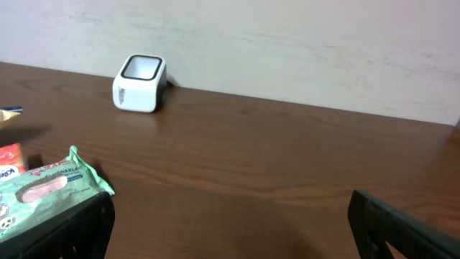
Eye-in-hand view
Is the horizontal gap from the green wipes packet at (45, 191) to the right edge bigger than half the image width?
yes

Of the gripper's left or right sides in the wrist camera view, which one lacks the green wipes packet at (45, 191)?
right

